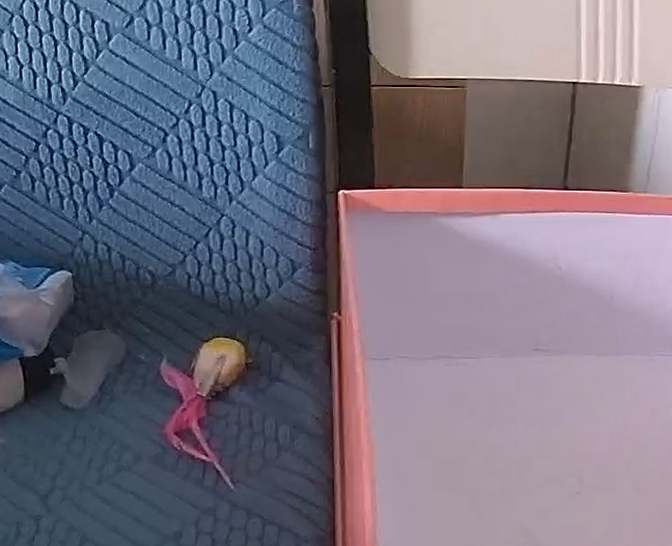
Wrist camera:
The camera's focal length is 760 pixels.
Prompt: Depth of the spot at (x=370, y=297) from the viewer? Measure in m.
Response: 0.468 m.

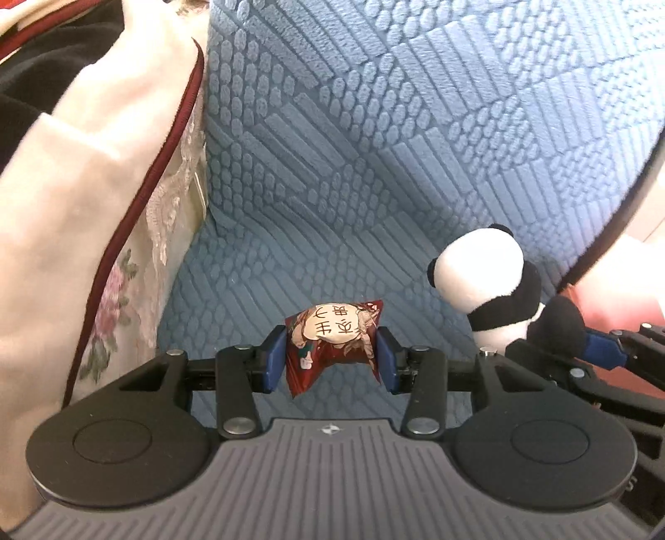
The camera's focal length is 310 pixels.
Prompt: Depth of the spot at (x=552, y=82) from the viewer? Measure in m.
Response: 0.145 m.

